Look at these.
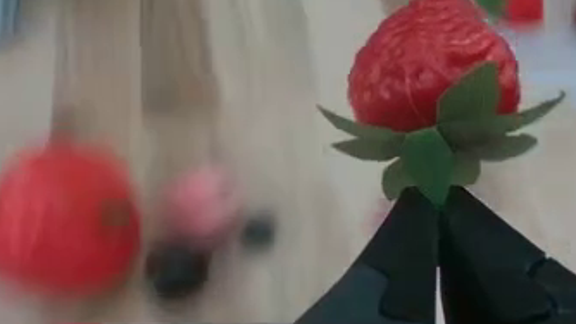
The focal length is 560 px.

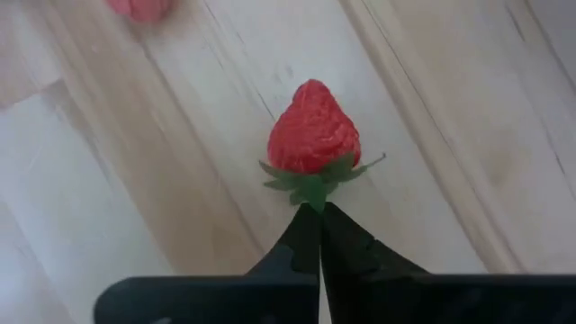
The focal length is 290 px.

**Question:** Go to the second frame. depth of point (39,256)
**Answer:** 4.4 in or so.

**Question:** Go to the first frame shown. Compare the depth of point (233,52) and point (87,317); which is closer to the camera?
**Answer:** Point (87,317) is closer.

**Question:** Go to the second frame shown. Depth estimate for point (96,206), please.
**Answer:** 4.5 in or so.

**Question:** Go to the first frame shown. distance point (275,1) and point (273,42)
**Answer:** approx 1.1 in

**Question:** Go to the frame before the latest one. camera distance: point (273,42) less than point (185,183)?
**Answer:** nope

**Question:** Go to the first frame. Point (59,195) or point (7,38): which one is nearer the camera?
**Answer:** That's point (59,195).

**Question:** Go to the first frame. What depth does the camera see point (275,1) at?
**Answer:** About 12.1 in from the camera.

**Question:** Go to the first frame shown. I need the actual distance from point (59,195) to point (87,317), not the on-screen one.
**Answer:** I'd say 2.4 in.

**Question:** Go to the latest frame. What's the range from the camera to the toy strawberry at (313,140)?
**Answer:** That's 3.7 in.

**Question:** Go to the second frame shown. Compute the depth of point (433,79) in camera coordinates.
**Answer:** Point (433,79) sits about 4.7 in away.

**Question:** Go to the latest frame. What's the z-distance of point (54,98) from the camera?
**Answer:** Approximately 4.5 in.

